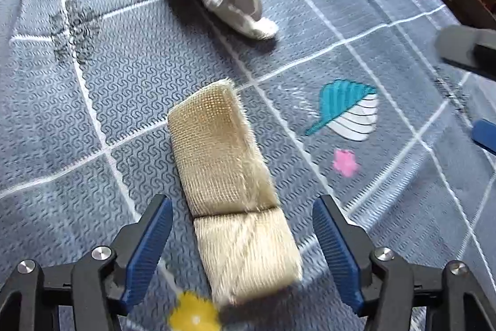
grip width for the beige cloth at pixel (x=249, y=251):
42 mm
